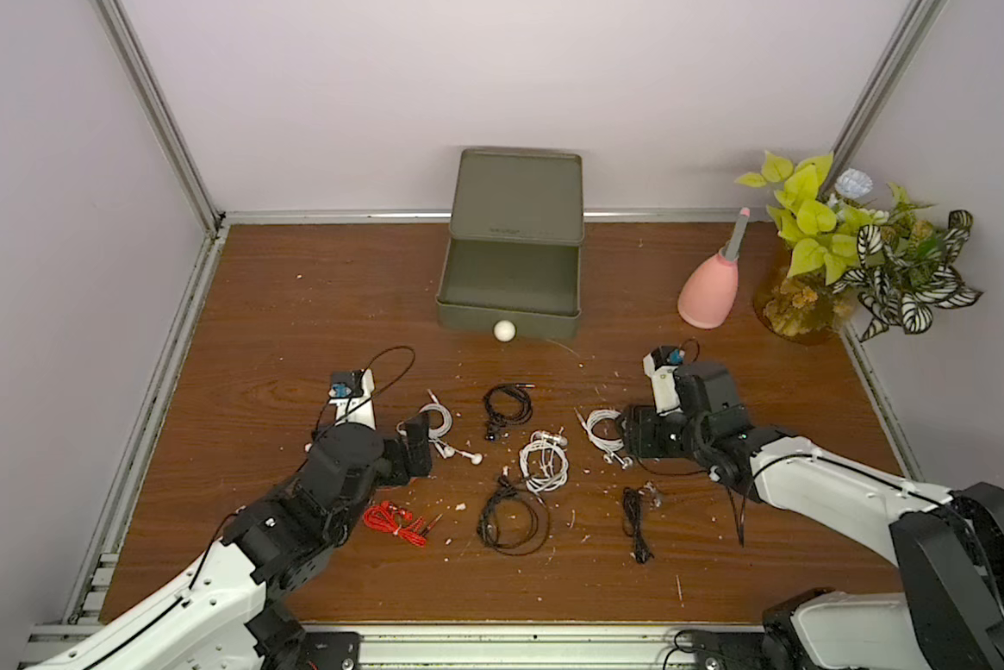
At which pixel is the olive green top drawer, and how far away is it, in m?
(511, 272), 0.947 m
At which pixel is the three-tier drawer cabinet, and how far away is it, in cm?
(514, 210), 95.5 cm
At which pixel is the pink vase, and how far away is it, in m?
(707, 296), 1.029 m
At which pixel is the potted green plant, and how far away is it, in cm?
(841, 259), 85.0 cm
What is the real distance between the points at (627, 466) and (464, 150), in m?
0.554
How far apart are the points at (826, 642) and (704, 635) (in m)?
0.186
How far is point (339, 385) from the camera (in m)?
0.695
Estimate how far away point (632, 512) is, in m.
0.858
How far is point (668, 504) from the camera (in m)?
0.875
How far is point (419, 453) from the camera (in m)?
0.734
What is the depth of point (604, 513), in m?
0.870
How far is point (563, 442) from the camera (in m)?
0.928
